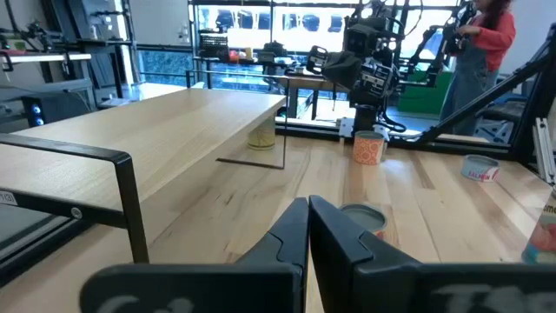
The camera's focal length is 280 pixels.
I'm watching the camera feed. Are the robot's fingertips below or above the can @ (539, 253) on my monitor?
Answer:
In the image, the robot's fingertips are above the can @ (539, 253).
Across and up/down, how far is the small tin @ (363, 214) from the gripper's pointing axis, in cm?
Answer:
Move the gripper 10.1cm right and 14.5cm down.
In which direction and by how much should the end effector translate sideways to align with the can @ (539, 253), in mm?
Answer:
Just about 294mm right.
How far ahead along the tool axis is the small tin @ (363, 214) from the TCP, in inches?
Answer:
9.3in ahead.
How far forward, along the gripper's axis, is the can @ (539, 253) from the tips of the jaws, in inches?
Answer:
6.9in.
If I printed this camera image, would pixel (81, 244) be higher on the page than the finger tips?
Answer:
No.
